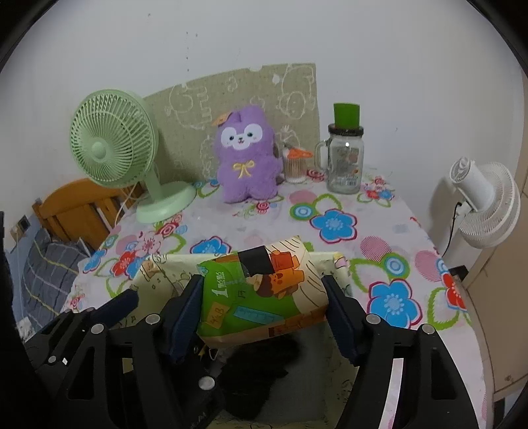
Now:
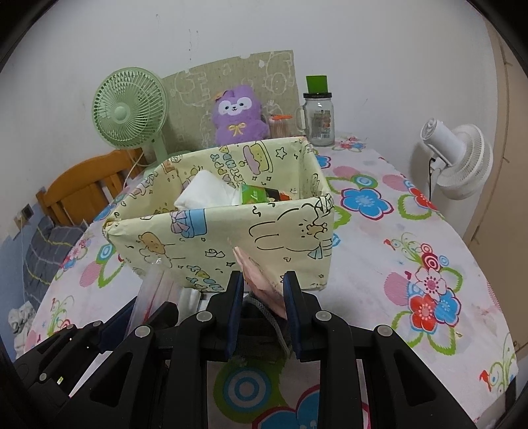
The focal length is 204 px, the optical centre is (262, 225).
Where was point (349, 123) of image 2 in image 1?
[374, 157]
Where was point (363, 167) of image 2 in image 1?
[393, 237]
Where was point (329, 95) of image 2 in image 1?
[360, 132]
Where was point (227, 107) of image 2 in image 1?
[231, 138]
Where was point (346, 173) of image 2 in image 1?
[375, 250]
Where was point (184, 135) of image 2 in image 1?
[182, 161]
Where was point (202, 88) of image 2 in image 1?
[203, 107]
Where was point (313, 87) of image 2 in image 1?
[342, 122]
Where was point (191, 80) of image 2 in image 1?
[189, 96]
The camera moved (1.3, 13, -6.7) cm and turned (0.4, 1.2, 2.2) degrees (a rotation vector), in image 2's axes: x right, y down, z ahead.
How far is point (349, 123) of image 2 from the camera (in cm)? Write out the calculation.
Match in image 1: (374, 157)
Lens distortion: too large to triangulate
Depth by eye ≈ 55.5 cm
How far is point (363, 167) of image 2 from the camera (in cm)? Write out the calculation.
Match in image 1: (393, 237)
Lens distortion: too large to triangulate
Depth by eye ≈ 35.8 cm
